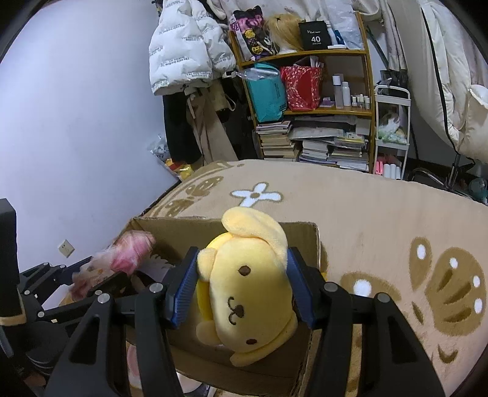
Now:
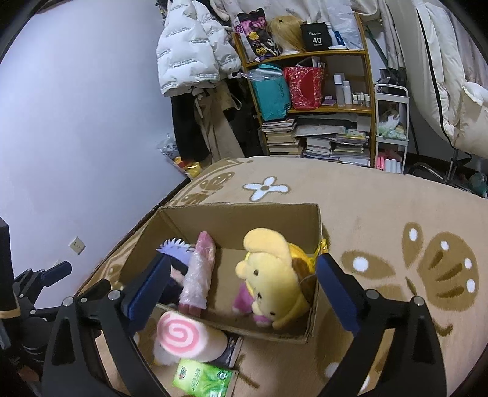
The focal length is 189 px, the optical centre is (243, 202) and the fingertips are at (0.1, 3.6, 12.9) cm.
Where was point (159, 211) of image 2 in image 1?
[131, 222]
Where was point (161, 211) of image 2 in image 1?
[133, 222]
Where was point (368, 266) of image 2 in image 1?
[370, 291]
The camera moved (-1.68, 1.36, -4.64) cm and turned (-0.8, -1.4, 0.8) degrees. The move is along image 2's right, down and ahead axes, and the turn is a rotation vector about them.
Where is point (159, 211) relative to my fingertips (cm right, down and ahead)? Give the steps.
Same point in image 1: (131, 222)
Lens distortion: too large to triangulate
Estimated depth ~ 28.8 cm
Right of the camera ~ -13.8 cm
Down from the camera ~ 1.4 cm
Offset = (right, down, depth) - fingertips = (-13.8, 1.4, 28.8) - (0.1, 3.6, 12.9) = (-13.9, -2.2, 15.9) cm
Would closing now pinch that exact spot? no
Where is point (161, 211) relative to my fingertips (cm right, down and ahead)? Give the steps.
Same point in image 1: (133, 222)
Lens distortion: too large to triangulate
Estimated depth ~ 29.0 cm
Right of the camera ~ -13.5 cm
Down from the camera ~ 1.5 cm
Offset = (right, down, depth) - fingertips = (-13.5, 1.5, 29.0) - (0.1, 3.6, 12.9) = (-13.6, -2.1, 16.1) cm
Would closing now pinch that exact spot? no
